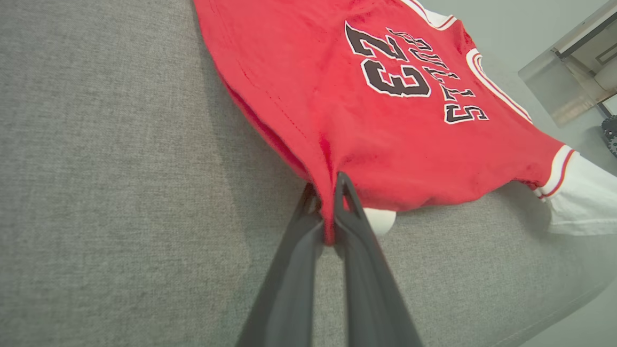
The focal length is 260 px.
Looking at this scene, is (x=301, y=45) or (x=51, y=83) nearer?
(x=51, y=83)

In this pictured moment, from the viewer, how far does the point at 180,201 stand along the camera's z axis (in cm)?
12.9

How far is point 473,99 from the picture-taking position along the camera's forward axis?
0.277m

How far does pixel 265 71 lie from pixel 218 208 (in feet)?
0.301

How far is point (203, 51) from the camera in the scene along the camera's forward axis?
0.170 metres

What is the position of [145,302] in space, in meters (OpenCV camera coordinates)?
(-0.068, 0.054, 0.111)

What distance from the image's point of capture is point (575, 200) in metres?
0.242

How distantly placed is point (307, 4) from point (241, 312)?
0.247m

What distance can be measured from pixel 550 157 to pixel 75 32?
15.67 inches

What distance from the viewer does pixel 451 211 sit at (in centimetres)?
21.4

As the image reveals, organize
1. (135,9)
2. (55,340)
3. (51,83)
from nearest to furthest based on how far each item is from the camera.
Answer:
(55,340), (51,83), (135,9)

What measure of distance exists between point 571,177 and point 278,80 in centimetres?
30.1

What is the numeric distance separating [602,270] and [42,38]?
23.87 inches

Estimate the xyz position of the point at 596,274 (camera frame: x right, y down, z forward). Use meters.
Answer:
(0.377, 0.134, 0.307)

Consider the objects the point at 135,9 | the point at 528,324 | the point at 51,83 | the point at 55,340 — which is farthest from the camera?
the point at 528,324

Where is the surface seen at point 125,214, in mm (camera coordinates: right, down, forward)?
(-81, 18, 118)

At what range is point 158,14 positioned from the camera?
16.8 cm

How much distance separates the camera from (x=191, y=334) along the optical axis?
11.4 cm

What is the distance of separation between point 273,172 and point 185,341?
90mm

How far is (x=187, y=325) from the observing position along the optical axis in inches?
4.50

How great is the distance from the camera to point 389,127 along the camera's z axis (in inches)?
7.87

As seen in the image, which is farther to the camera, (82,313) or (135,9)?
(135,9)

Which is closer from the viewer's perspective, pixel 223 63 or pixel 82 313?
pixel 82 313
